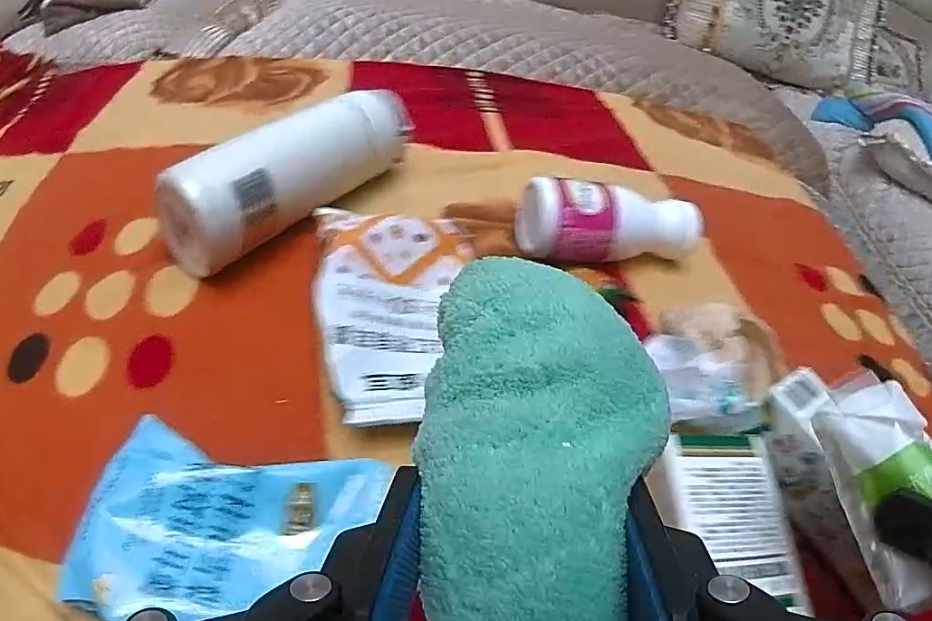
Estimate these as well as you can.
Input: With the pink-labelled bottle as the goal, is the required motion of the packet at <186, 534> to the left or to the right in the image?
Output: right
Input: The pink-labelled bottle won't move. To reach it, does the green fluffy cloth at <542, 424> go up or down in the image?
Output: up
Input: How far should the packet at <186, 534> move left/right, up/down and forward/back, in the camera's frame, to reach where the green fluffy cloth at <542, 424> is?
Output: right 5 inches; up 2 inches; back 2 inches
Input: Does the pink-labelled bottle measure under 0.8 inches across? Yes or no?
Output: no
Input: Hey, can you tell me whether the packet is closer to the camera or farther from it than the pink-labelled bottle?
Output: closer
